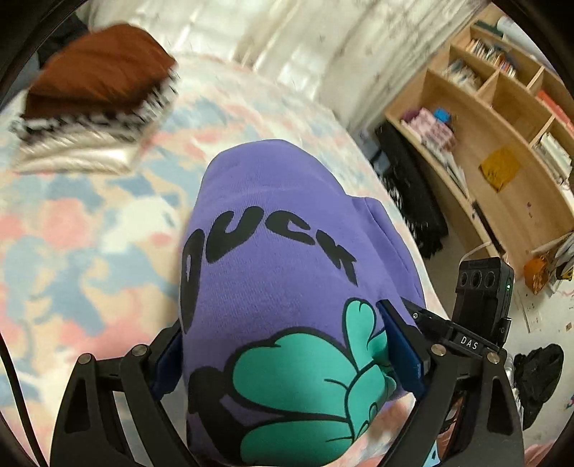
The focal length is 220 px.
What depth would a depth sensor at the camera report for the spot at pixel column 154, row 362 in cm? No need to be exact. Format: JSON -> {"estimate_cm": 7}
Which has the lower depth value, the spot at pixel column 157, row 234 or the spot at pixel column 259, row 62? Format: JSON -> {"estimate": "spot at pixel column 157, row 234"}
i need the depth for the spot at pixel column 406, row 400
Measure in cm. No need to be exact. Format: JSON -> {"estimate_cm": 30}
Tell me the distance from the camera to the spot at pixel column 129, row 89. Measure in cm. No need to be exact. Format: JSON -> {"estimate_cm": 19}
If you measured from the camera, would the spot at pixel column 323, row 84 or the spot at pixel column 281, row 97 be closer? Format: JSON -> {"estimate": "spot at pixel column 281, row 97"}
